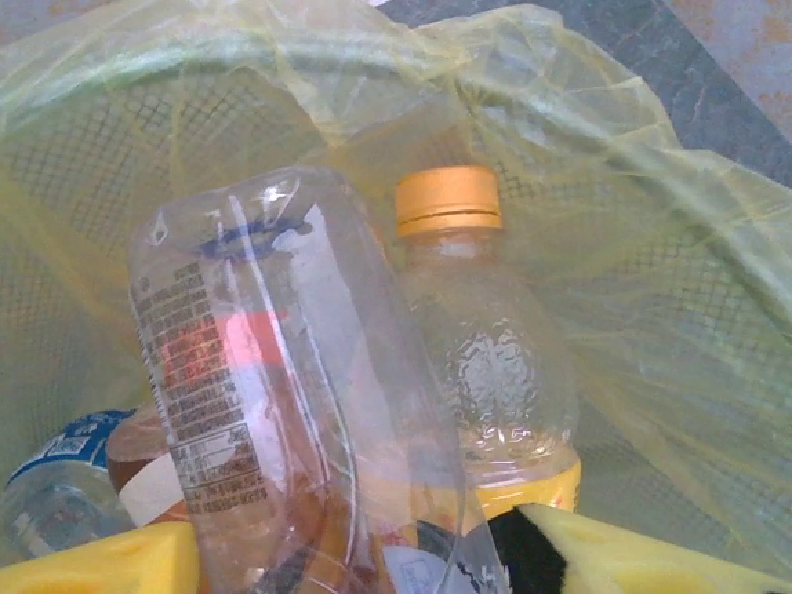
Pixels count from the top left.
<question>How far forward of the tool tip is the orange-capped bottle near (x=480, y=372), along the tool axis? Reply in plain English.</question>
<answer>0.052 metres from the fingertips.</answer>
<question>What's the approach distance from the fingertips to the yellow bag near (x=627, y=276)? Reply in plain English.</question>
<answer>Around 0.075 metres forward.</answer>
<question>Gripper needs to face the orange-capped bottle near (x=480, y=372). What's the shift across and up/down? Reply in plain English.</question>
<answer>Move 0.033 metres right and 0.002 metres up.</answer>
<question>Which way is the yellow bag near (x=627, y=276) from the fingertips, left or right, and how far? Reply in plain English.</question>
<answer>It comes to 0.077 metres right.</answer>
<question>Please tell me if, in the camera image, the end effector must shift up or down to be aimed at the yellow bag near (x=627, y=276). Reply in plain English.</question>
<answer>Up in the wrist-cam view.</answer>
